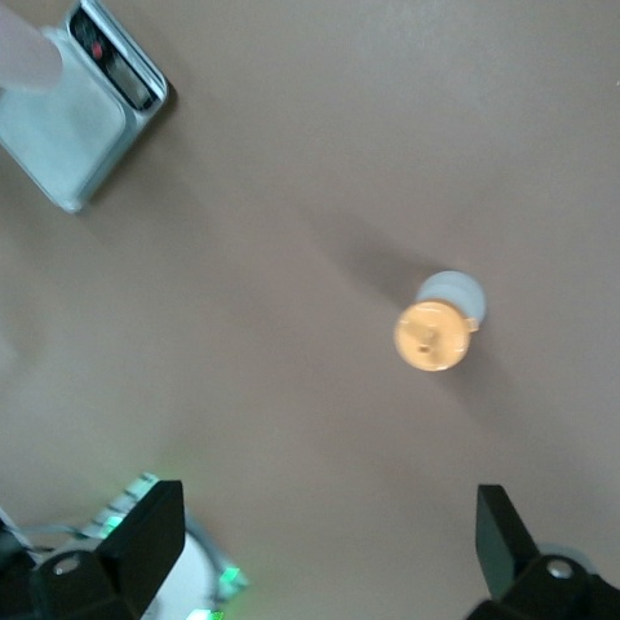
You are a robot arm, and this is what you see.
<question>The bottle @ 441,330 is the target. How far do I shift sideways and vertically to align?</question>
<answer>right: 0.067 m / up: 0.023 m</answer>
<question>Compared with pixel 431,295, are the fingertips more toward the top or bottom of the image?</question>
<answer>bottom</answer>
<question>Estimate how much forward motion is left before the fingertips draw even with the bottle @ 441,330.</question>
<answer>~0.207 m</answer>
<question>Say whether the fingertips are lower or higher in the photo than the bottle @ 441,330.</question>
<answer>lower</answer>
